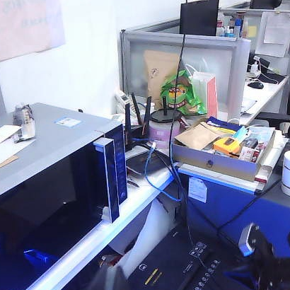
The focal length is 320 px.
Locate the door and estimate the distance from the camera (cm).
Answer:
(30,226), 64.7 cm

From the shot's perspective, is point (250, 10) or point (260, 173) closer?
point (260, 173)

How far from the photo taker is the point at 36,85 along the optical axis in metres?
1.097

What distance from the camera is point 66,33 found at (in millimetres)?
1158

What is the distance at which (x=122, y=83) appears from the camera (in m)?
1.580

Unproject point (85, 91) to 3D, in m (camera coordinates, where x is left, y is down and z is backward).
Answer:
(0.243, -0.220, -1.314)

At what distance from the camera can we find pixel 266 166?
1075mm

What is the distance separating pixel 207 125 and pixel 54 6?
68.6 cm

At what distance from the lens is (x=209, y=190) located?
1.072 meters

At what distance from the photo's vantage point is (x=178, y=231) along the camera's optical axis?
117.4 centimetres

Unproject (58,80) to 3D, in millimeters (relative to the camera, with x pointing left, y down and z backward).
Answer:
(318, -238, -1176)

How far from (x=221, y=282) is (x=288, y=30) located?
6.115 ft

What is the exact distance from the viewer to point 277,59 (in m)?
2.310

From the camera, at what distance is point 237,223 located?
1.053 m

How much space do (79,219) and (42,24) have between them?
668mm

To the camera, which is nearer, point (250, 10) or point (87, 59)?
point (87, 59)

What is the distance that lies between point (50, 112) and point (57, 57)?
13.35 inches

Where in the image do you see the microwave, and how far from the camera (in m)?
[16, 177], 0.596 m

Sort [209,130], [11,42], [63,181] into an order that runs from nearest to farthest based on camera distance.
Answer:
[63,181] < [11,42] < [209,130]
